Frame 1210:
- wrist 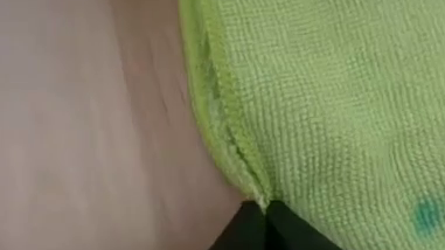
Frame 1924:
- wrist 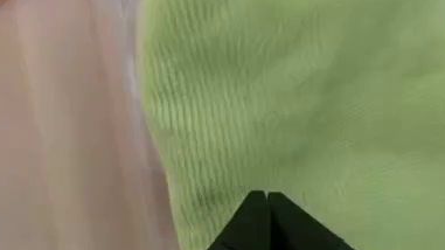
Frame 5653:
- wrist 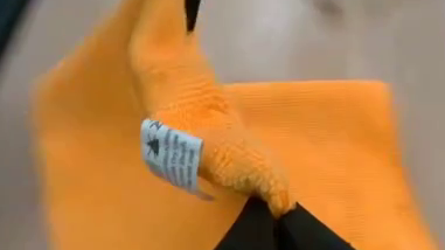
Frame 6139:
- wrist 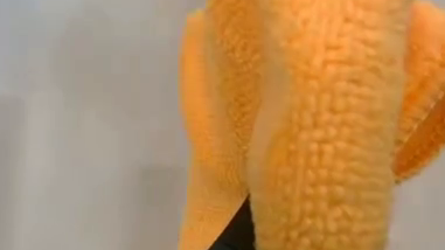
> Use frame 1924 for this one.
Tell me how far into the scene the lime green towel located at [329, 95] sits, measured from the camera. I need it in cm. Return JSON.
{"result_cm": 13.8}
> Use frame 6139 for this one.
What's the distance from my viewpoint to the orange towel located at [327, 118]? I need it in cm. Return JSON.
{"result_cm": 6.1}
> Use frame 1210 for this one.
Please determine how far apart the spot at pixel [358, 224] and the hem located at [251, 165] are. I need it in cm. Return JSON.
{"result_cm": 3.3}
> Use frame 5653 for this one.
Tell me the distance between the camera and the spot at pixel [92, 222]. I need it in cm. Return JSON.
{"result_cm": 20.3}
